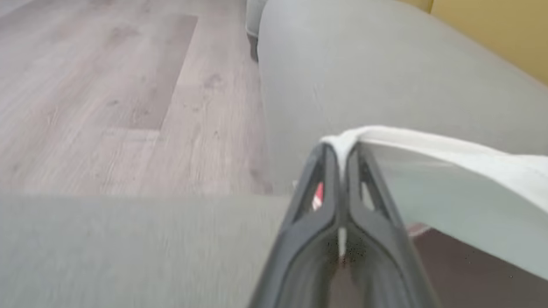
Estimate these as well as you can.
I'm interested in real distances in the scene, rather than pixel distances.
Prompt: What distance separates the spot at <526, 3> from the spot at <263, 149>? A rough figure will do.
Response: They're about 0.77 m apart.

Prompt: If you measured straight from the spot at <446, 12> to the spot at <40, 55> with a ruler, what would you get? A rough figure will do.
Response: 1.35 m or so.

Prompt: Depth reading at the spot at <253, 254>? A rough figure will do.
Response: Estimated at 0.29 m.

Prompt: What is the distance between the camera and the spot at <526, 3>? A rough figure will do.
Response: I'd say 0.97 m.

